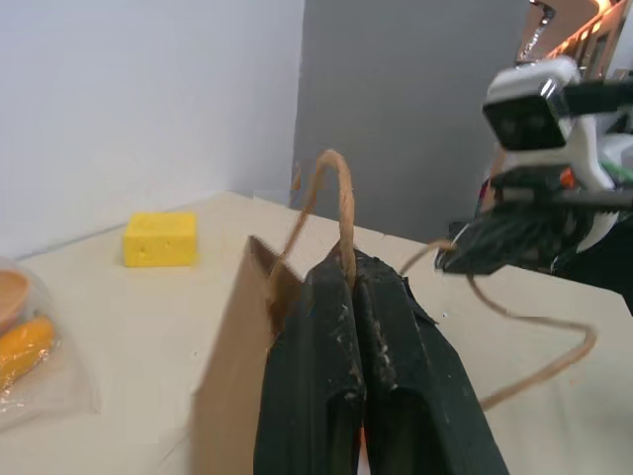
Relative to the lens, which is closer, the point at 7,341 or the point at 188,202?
the point at 7,341

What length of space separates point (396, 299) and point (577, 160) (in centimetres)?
19.0

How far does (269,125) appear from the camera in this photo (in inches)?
35.12

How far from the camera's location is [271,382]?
2.42 inches

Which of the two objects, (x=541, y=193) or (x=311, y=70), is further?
(x=311, y=70)

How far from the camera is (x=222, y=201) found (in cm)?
79.1

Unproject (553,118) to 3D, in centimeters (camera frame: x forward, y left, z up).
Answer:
(18.7, -11.4, 5.9)

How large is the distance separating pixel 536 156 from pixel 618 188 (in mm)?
43

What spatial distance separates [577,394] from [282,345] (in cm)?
43.1

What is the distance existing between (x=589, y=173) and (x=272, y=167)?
31.09 inches

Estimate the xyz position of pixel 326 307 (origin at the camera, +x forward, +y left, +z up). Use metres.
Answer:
(0.067, -0.002, -0.012)

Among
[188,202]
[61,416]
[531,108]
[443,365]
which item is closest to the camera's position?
[443,365]

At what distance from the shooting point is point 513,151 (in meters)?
0.214

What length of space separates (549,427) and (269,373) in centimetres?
38.2

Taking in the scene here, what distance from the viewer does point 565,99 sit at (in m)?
0.186

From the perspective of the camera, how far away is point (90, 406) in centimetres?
31.9

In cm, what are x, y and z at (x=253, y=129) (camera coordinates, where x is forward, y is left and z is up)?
(85.5, 14.0, 24.1)

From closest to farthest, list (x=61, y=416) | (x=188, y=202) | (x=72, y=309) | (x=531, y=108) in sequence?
1. (x=531, y=108)
2. (x=61, y=416)
3. (x=72, y=309)
4. (x=188, y=202)

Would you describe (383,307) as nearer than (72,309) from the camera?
Yes

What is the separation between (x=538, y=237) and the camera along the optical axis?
207 millimetres

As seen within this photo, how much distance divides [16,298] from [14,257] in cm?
17.4

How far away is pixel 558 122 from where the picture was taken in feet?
0.618

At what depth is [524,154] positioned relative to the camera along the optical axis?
21.2 cm
